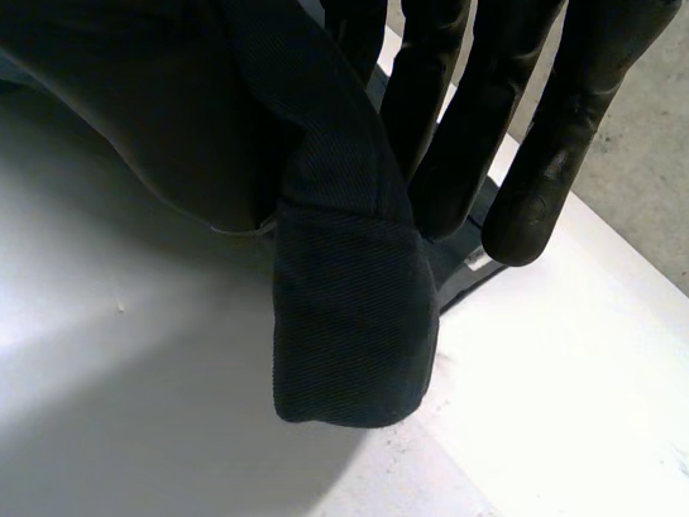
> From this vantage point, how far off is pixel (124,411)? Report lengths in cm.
15.4 centimetres or so.
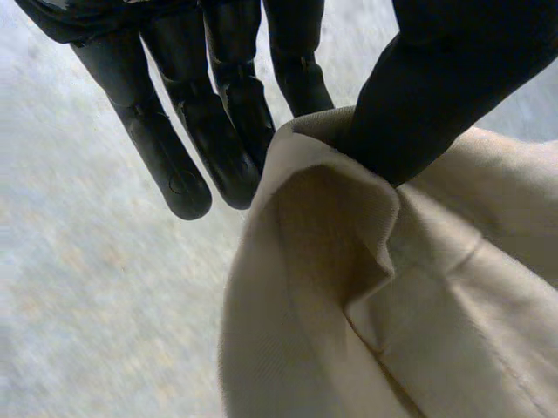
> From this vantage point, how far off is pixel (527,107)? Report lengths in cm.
94.3 centimetres or so.
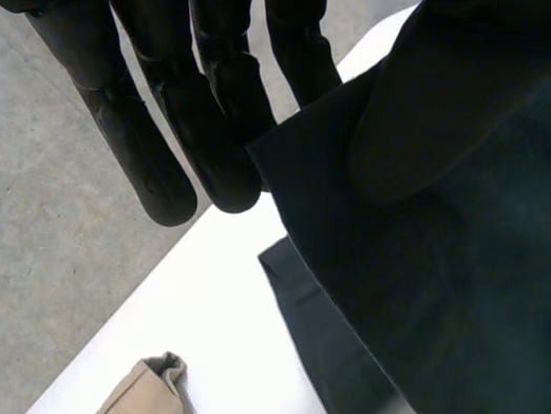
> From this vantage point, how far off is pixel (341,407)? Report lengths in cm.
29.3 centimetres or so.
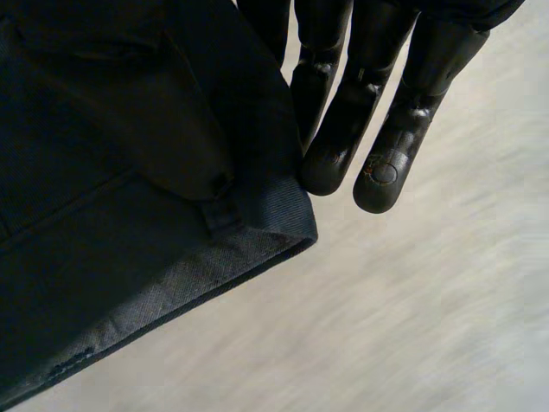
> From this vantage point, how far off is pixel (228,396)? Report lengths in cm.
50.5 centimetres or so.
